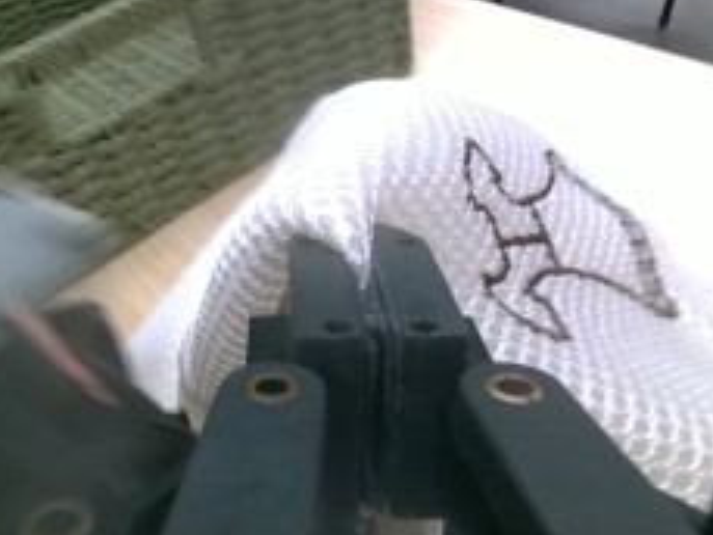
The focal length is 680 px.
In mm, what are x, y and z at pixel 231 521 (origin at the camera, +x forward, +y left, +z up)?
(54, 10, -20)

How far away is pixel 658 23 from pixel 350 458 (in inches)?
68.90

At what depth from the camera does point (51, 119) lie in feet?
0.929

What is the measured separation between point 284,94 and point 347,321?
1.008 feet

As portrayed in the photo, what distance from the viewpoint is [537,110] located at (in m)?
0.393

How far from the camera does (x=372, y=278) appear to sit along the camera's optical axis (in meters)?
0.098

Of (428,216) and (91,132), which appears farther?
(91,132)

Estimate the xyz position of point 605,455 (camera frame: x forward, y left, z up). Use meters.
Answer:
(0.065, -0.022, -0.017)

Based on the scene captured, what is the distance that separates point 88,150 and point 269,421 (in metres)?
0.273

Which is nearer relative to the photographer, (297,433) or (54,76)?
(297,433)

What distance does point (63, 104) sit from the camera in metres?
0.284

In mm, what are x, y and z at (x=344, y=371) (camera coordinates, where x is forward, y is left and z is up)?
(82, 2, -12)

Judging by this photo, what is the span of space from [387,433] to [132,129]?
0.270m

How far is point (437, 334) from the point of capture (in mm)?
81

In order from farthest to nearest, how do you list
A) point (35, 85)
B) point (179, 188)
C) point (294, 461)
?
1. point (179, 188)
2. point (35, 85)
3. point (294, 461)

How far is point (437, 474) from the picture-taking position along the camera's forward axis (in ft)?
0.278

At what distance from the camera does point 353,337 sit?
0.267 feet

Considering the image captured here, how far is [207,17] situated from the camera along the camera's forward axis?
1.037 feet

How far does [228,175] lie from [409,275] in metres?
0.291

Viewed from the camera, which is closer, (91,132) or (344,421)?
(344,421)

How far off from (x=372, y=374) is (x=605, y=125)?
326 millimetres

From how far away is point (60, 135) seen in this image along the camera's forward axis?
290 millimetres

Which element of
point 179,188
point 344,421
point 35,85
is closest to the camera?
point 344,421
